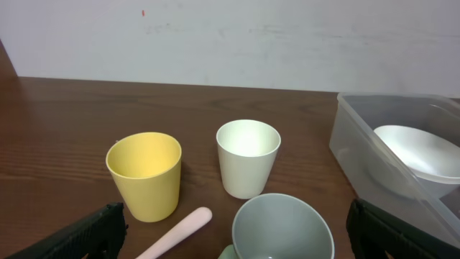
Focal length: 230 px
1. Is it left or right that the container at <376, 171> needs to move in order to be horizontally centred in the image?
left
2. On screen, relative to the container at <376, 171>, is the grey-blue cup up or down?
down
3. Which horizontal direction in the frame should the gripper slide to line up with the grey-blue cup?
right
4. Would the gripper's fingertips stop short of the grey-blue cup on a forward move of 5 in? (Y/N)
N
